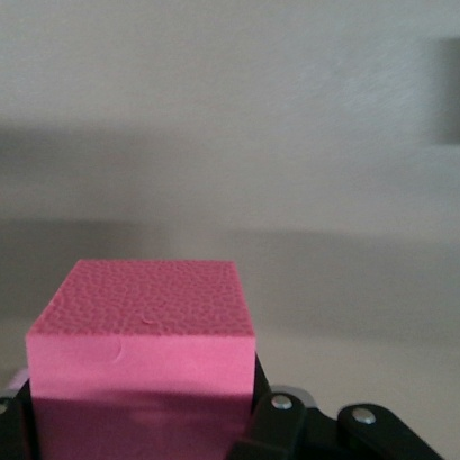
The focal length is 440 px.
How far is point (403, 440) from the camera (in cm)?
9.6
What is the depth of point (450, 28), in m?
0.239
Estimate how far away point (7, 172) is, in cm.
27.3
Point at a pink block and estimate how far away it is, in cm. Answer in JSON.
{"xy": [142, 346], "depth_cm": 10.5}
